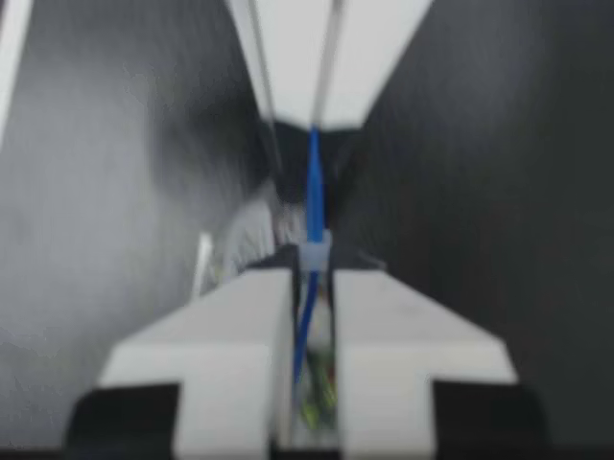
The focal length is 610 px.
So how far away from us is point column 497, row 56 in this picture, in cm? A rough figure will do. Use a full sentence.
The depth of point column 497, row 56 is 32 cm.
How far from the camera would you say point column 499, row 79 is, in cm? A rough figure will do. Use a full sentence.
Point column 499, row 79 is at a depth of 32 cm.
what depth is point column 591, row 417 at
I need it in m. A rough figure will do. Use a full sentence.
The estimated depth of point column 591, row 417 from the camera is 0.33 m.
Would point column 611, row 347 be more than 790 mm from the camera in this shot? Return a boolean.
false
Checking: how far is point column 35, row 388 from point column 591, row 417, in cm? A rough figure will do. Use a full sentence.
In the real scene, point column 35, row 388 and point column 591, row 417 are separated by 28 cm, point to point.
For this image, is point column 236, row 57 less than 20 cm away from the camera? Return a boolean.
false
